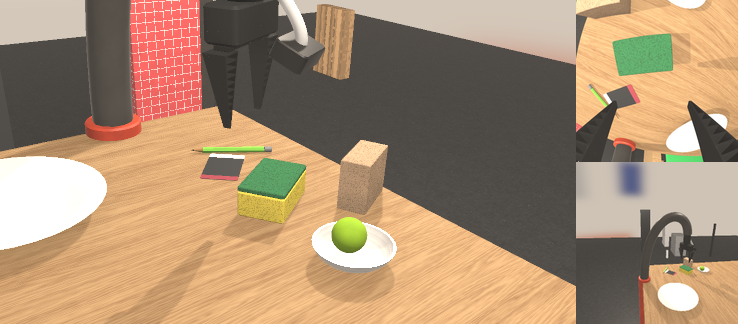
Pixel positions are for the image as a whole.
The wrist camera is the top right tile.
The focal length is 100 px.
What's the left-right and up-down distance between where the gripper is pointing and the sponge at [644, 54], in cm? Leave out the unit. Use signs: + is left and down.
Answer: [1.4, -3.7]
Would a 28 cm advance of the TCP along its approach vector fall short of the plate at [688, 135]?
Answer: No
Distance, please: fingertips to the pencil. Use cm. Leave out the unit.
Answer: 19.2
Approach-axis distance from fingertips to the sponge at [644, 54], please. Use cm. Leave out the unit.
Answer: 7.7
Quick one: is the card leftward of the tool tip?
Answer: Yes
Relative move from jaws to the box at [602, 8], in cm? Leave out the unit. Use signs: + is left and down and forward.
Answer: [7.4, -11.6, 6.0]
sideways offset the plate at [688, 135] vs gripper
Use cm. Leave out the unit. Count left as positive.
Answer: -13.2
